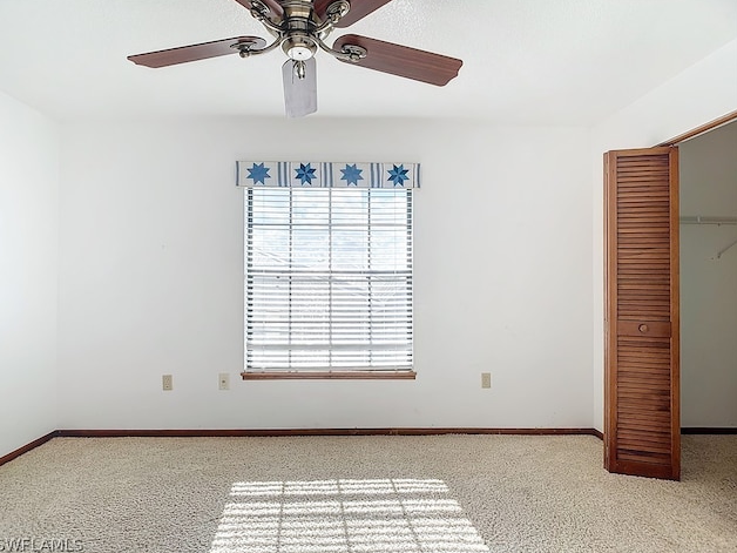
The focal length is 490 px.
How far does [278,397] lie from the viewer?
3506mm

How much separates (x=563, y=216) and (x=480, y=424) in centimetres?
162

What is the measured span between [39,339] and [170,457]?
1224mm

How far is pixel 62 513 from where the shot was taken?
2339 millimetres

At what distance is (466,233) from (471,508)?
1.88 metres

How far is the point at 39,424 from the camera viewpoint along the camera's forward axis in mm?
3302

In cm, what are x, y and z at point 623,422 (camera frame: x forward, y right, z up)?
(282, 146, -83)

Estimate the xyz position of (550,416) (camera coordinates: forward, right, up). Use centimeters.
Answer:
(358, 133, -101)

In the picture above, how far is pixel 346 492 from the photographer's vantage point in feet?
8.44

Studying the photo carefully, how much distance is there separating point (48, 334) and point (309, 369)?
5.94 ft

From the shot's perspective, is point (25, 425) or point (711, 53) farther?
point (25, 425)

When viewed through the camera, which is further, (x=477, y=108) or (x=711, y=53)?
(x=477, y=108)

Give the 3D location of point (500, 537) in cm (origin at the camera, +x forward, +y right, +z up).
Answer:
(215, 57, -113)

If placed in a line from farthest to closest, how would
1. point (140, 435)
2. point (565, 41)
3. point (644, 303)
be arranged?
point (140, 435) → point (644, 303) → point (565, 41)

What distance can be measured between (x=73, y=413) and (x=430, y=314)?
2.64m

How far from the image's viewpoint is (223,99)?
10.2ft

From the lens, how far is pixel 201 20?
211 cm

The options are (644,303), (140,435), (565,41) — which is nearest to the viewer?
(565,41)

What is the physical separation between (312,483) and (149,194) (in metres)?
2.28

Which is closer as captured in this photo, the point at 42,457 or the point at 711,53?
the point at 711,53

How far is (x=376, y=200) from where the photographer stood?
3557 millimetres

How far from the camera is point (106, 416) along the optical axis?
137 inches

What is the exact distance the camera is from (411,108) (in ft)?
10.8
